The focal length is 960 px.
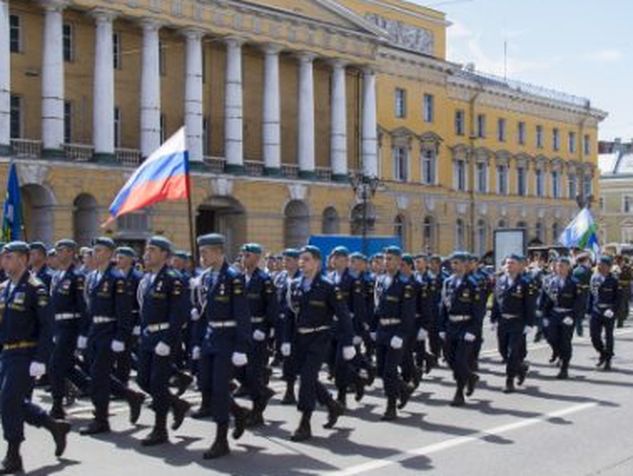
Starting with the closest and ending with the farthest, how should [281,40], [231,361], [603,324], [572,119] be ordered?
[231,361]
[603,324]
[281,40]
[572,119]

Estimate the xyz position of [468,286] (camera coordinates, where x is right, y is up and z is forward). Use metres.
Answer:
(2.06, -0.65, 13.18)

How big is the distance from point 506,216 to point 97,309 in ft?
190

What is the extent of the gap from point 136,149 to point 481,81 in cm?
2943

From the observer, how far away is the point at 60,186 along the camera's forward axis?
119 ft

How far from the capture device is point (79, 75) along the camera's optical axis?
39.1 meters

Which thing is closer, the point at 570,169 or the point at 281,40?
the point at 281,40

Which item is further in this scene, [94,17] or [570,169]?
[570,169]

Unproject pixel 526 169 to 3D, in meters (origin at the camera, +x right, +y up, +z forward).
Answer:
(14.93, 4.87, 68.63)

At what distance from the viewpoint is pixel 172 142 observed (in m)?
15.6

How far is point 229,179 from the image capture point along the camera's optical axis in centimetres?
4227

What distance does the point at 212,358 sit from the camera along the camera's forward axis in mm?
9663

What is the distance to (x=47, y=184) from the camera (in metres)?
35.9

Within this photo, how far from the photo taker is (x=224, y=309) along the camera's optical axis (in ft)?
31.6

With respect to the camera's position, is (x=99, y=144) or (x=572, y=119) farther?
(x=572, y=119)

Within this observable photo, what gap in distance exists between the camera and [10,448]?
8.52 meters

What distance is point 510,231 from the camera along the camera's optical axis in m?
37.7

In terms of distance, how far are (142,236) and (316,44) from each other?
1412 cm

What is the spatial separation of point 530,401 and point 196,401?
441 cm

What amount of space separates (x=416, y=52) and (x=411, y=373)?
4536cm

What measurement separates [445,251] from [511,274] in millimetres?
45906

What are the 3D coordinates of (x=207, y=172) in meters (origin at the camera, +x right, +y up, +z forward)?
(-4.70, 2.82, 41.48)

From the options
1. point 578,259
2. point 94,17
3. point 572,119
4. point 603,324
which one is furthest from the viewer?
point 572,119
